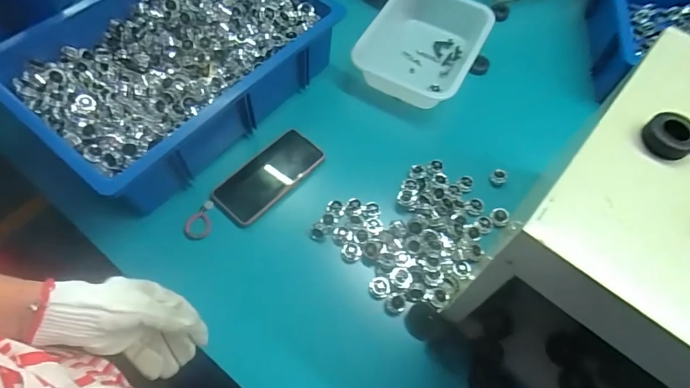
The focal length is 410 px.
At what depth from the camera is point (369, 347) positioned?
1.721 ft

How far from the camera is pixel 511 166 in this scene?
77.5 cm

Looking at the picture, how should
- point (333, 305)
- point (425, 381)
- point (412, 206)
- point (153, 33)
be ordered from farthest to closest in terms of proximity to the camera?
1. point (153, 33)
2. point (412, 206)
3. point (333, 305)
4. point (425, 381)

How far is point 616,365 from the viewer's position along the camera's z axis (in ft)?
1.639

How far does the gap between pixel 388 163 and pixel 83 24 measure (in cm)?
56.8

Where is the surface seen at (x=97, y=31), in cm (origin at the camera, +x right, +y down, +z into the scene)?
(-41.4, -27.2, 68.0)

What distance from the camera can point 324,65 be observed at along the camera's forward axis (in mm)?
747

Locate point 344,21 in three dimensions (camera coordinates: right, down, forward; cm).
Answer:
(0.0, -29.5, 69.5)

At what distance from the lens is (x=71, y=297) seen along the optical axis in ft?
1.212

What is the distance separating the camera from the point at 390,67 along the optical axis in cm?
74.8

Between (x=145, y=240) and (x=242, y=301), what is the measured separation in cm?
17.9

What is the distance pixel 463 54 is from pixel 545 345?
1.820 feet

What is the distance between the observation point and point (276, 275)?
59.2 centimetres

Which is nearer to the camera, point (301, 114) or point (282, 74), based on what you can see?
point (282, 74)

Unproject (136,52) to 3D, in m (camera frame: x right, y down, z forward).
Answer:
(-0.350, -0.238, 0.682)

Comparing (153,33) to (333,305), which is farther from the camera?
(153,33)

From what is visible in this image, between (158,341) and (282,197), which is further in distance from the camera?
(282,197)

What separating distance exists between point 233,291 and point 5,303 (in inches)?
11.16

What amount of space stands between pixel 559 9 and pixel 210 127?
828 mm

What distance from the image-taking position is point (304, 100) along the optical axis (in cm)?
74.0

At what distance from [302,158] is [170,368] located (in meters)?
0.342

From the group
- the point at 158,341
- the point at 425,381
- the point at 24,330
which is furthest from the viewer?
the point at 425,381

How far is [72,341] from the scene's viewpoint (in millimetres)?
378
